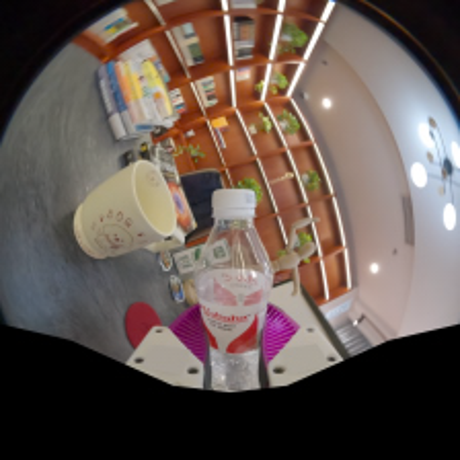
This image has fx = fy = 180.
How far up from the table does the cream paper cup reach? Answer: It stands 0.112 meters high.
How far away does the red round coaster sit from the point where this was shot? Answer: It's 0.217 meters away.
